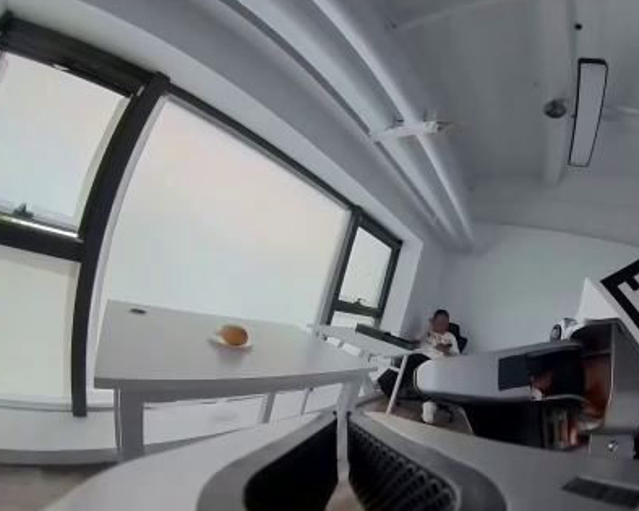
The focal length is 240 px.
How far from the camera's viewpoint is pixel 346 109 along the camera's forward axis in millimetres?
1303

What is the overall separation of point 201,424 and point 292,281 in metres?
1.11

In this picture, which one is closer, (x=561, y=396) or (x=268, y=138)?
(x=561, y=396)

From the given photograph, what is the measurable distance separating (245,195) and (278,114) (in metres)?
0.52

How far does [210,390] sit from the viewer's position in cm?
45.6

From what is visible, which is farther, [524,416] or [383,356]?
[383,356]

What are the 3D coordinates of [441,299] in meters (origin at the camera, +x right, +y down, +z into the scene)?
(1.668, 0.572, 3.038)

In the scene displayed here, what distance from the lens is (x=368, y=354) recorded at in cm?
123.2

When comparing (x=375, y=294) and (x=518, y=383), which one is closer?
(x=518, y=383)

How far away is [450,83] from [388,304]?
237.3 cm

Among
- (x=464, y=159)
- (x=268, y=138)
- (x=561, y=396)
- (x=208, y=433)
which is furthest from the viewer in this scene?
(x=464, y=159)

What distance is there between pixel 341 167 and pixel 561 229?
9.693 ft

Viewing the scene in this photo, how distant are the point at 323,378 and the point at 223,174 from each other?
121.6 centimetres

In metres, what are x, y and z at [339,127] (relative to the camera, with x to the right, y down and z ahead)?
(0.114, -0.806, 1.472)

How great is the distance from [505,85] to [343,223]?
6.650 ft

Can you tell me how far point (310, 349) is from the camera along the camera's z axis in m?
0.92

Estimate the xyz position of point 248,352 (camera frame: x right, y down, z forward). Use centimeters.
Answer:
(-21.6, 28.6, 68.6)

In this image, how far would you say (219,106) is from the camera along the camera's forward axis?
1186 mm

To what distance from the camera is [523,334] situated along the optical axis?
2.26m

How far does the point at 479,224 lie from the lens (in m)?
2.96

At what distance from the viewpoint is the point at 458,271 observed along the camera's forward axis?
2995 millimetres

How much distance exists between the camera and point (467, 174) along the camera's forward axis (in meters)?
3.24

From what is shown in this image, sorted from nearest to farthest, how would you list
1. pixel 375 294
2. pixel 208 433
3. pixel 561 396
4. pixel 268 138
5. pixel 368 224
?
pixel 561 396, pixel 208 433, pixel 268 138, pixel 368 224, pixel 375 294
